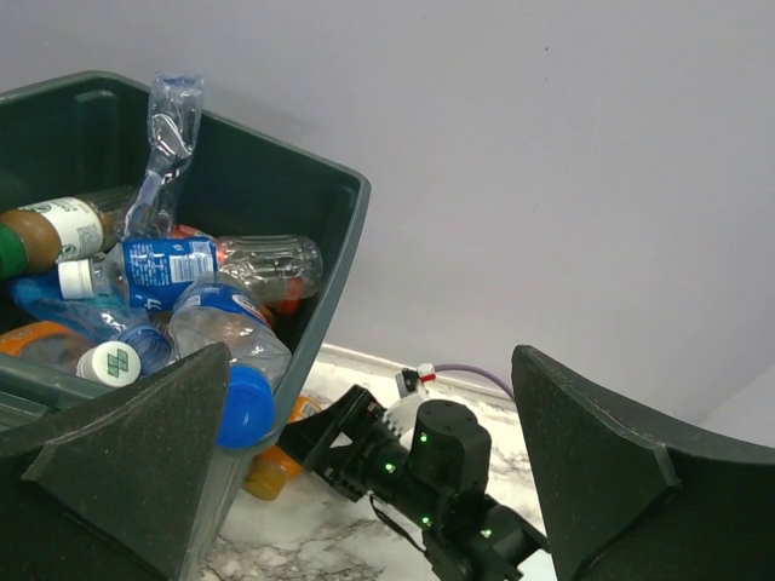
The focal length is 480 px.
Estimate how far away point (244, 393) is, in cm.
19.1
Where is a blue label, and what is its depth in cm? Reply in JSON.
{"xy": [162, 265], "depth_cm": 38.1}
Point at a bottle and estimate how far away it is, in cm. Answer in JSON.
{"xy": [50, 233], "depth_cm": 36.5}
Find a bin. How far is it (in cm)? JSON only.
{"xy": [70, 130], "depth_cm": 39.9}
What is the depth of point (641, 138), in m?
0.55
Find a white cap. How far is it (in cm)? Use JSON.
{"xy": [112, 363], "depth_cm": 27.6}
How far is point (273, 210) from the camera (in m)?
0.48
